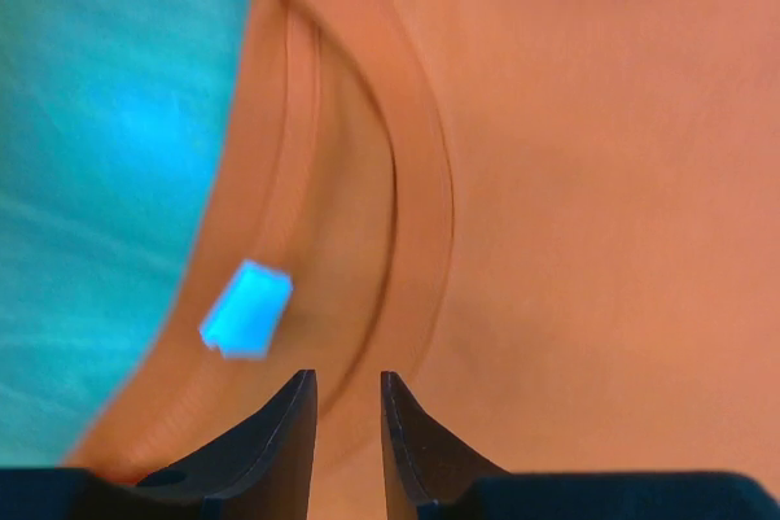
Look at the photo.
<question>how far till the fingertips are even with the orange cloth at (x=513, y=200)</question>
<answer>Close to 0.067 metres.</answer>
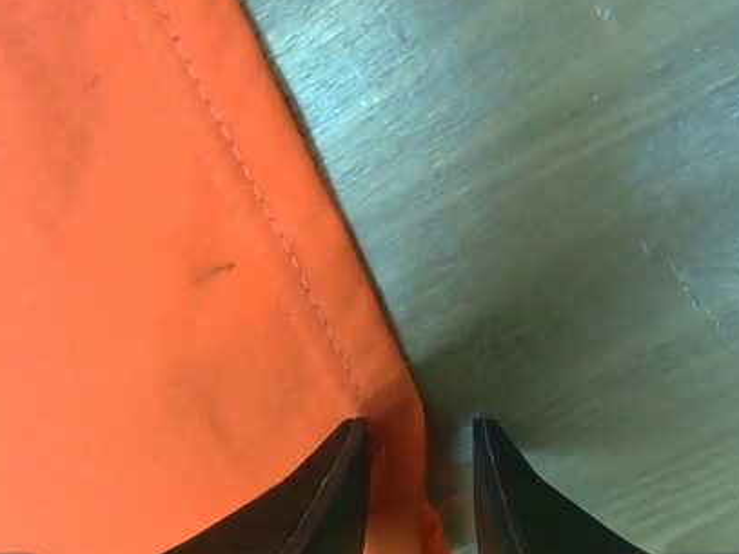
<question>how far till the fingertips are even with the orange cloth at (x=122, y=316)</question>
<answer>Close to 0.023 metres.</answer>
